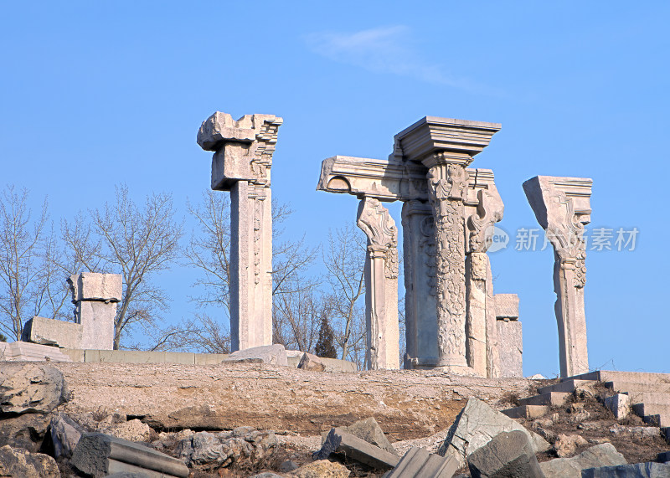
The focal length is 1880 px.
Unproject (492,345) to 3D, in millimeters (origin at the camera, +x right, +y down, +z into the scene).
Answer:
(3072, 2081, 36689)

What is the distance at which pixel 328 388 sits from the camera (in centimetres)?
2227

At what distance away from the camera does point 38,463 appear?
16025 millimetres

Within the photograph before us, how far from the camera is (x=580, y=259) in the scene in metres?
39.1

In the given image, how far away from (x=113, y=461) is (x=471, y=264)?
2106 cm

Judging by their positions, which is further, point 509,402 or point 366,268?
point 366,268

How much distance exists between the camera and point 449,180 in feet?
109

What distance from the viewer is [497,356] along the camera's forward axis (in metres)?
37.0

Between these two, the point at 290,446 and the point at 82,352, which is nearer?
the point at 290,446

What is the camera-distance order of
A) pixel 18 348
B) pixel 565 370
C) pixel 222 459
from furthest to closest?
pixel 565 370
pixel 18 348
pixel 222 459

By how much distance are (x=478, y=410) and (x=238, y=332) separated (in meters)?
13.2

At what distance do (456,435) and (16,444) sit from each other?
4344mm

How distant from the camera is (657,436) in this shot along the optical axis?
20.1 m

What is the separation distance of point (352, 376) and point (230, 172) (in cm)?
1071

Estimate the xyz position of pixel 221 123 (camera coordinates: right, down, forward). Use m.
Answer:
(-1.98, -2.01, 32.69)

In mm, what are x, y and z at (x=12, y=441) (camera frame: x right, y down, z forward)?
(-3014, 1892, 17505)

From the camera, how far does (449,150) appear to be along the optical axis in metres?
33.6

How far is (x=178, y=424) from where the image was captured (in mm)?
20664

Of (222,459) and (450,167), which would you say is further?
(450,167)

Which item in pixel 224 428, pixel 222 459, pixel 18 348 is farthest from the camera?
pixel 18 348

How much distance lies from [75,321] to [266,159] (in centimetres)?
1119

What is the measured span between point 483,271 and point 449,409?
44.8ft

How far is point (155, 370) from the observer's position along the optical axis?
833 inches
